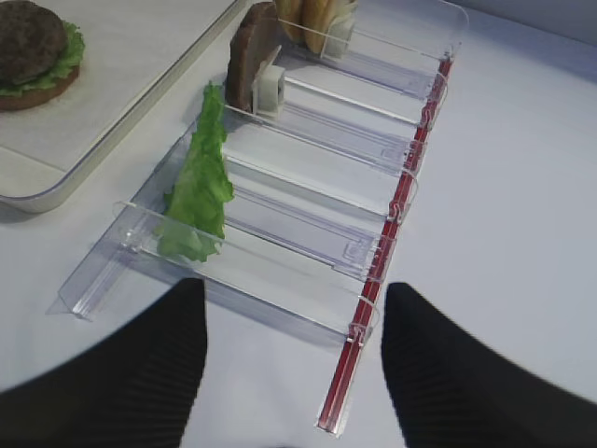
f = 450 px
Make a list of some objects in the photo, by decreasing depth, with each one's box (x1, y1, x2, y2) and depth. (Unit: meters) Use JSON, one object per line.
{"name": "white tray", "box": [0, 0, 246, 213], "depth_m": 0.437}
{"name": "green lettuce leaf", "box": [0, 21, 85, 97], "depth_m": 0.386}
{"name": "brown burger patty", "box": [0, 0, 67, 85], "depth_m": 0.376}
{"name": "brown burger patty", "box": [0, 66, 80, 111], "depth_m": 0.371}
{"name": "brown burger patty", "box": [226, 2, 278, 112], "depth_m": 0.336}
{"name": "green lettuce leaf", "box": [157, 83, 234, 262], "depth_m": 0.274}

